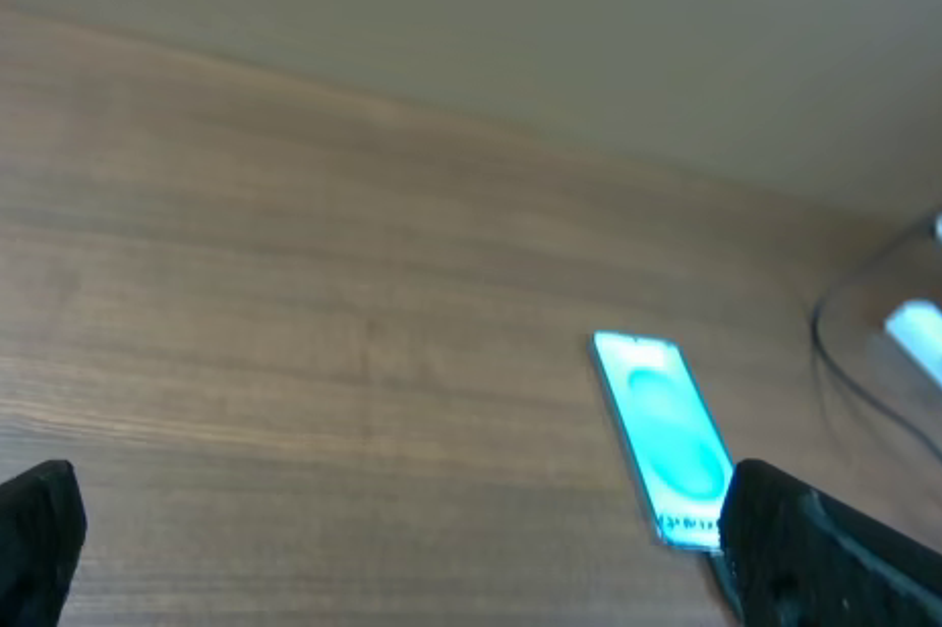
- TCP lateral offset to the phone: Right by 6.3 inches.
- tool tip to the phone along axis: 10.2 inches.
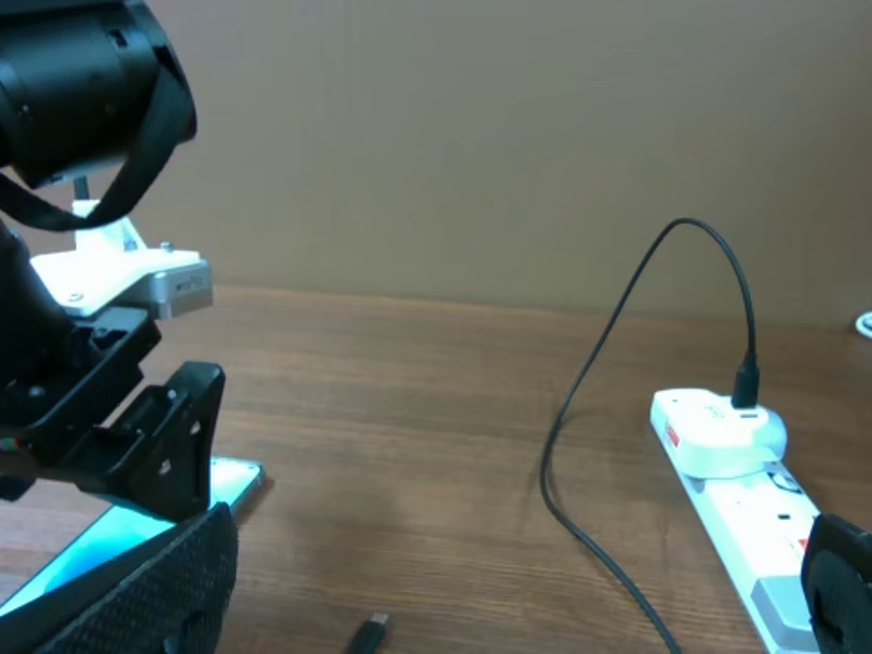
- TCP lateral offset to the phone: Left by 8.8 inches.
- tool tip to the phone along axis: 6.9 inches.
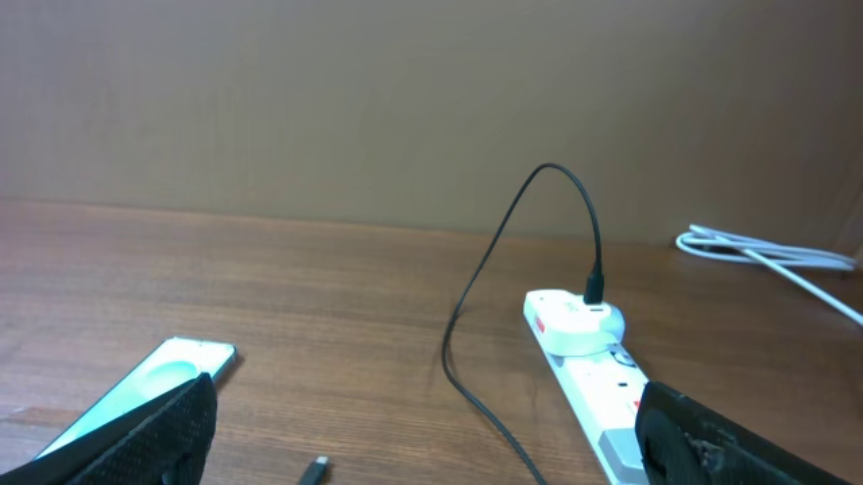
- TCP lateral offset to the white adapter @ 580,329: Right by 4.8 inches.
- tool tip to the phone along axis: 8.5 inches.
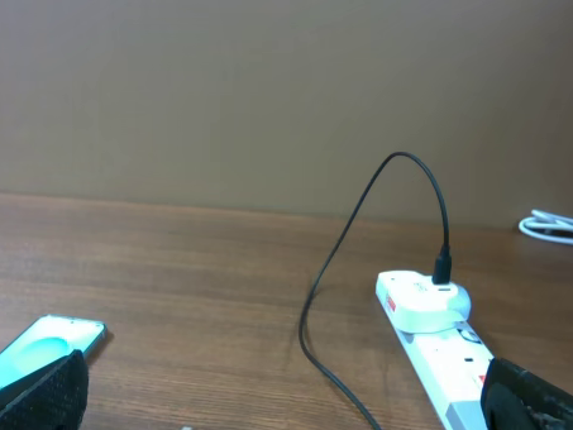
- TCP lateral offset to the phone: Left by 7.9 inches.
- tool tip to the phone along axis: 8.5 inches.
